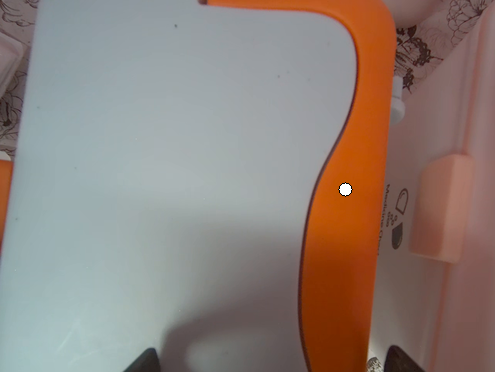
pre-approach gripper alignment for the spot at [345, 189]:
Right: 2.6 centimetres, then up: 5.3 centimetres
